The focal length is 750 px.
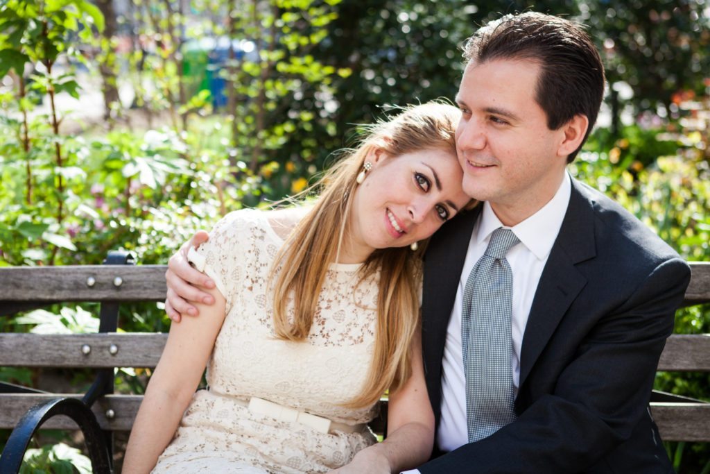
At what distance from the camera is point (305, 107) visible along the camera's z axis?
545 cm

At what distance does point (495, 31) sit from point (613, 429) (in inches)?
50.5

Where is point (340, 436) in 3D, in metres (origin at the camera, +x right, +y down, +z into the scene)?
(-0.05, 0.69, 2.60)

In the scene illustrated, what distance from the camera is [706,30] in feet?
33.5

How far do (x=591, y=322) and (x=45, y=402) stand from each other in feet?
5.55

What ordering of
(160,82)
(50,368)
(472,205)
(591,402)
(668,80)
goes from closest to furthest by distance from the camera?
(591,402)
(472,205)
(50,368)
(160,82)
(668,80)

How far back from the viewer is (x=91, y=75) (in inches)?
205

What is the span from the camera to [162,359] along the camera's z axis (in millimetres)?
2557

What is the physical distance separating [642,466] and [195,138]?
2.70 metres

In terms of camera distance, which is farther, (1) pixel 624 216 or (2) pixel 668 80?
(2) pixel 668 80

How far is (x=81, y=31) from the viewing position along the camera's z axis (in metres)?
3.35

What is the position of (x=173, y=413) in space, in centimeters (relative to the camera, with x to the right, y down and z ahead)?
(-61, 60, 255)

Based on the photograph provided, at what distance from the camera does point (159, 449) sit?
2523mm

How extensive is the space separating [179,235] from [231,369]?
920 millimetres

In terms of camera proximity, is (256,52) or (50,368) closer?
(50,368)

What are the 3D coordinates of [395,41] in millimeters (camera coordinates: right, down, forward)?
(286, -1377, 5293)

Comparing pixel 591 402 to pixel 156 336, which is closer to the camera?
pixel 591 402

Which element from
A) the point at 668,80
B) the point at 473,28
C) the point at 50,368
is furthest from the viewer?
the point at 668,80

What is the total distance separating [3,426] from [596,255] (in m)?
2.28

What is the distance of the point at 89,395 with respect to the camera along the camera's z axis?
281cm

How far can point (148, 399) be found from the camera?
2.53 meters

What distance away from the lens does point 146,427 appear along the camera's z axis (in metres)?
2.51

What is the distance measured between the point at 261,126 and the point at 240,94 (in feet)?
1.54
